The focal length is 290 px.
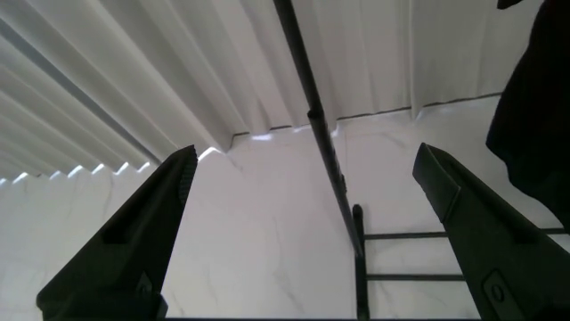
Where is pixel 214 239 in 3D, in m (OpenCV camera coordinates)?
(-0.292, 0.330, 1.236)

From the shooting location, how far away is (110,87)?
1165 millimetres

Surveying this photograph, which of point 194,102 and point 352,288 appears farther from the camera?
point 194,102

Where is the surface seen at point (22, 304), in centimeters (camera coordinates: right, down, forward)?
(-119.6, 65.5, 132.5)

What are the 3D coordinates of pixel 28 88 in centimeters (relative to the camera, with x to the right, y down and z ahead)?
(-104.3, -30.2, 117.9)

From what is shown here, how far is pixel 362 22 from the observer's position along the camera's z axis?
1.000m

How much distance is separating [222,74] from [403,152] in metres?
0.823

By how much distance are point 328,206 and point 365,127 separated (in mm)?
427

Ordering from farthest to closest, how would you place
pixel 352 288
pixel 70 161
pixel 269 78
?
pixel 70 161 → pixel 269 78 → pixel 352 288

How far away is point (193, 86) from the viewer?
125.3 cm

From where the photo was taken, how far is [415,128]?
125.6cm

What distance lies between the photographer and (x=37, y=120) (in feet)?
4.432

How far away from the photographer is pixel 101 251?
12.3 cm

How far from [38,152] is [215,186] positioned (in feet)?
3.521

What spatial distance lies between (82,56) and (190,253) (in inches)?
34.07

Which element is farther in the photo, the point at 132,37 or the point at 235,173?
the point at 235,173

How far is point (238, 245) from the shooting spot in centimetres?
118.8

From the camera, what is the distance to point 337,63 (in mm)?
1146

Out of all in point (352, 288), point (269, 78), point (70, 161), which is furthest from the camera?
point (70, 161)

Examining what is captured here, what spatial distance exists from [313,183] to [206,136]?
22.61 inches

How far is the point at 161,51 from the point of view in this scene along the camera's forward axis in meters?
1.090

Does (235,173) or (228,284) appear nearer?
(228,284)

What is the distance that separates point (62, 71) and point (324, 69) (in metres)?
0.991
